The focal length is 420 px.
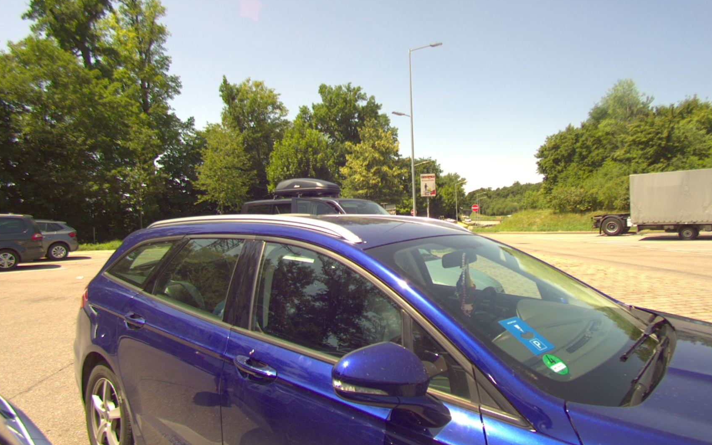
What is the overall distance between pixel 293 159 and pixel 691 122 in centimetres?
3673

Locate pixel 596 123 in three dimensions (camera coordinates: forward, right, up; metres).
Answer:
(49.23, 28.19, 11.34)

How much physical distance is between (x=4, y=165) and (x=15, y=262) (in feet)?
51.6

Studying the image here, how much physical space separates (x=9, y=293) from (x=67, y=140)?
19.8 metres

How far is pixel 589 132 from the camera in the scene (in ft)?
160

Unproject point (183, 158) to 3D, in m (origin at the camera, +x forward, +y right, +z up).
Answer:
(38.24, -16.00, 5.70)

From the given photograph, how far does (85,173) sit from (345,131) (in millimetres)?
49644

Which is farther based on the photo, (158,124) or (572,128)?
(572,128)

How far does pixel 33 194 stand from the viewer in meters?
24.5

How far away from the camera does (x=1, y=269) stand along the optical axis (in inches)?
489

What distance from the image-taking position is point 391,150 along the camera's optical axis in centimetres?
2425

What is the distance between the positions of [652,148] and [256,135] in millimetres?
40821

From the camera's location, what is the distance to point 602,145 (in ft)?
160

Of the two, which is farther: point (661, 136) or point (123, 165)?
point (661, 136)

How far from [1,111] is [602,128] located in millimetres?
54531

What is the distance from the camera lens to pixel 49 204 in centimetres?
2528

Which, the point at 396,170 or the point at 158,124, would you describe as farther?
the point at 158,124

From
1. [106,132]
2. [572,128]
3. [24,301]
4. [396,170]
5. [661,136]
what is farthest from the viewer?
[572,128]

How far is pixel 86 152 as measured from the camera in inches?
1075

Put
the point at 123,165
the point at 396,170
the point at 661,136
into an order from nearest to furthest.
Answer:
the point at 396,170
the point at 123,165
the point at 661,136

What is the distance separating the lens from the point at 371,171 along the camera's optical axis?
2390 centimetres

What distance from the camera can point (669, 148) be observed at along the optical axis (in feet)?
114

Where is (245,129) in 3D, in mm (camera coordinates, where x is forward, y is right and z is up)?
(45535, -12196, 9922)
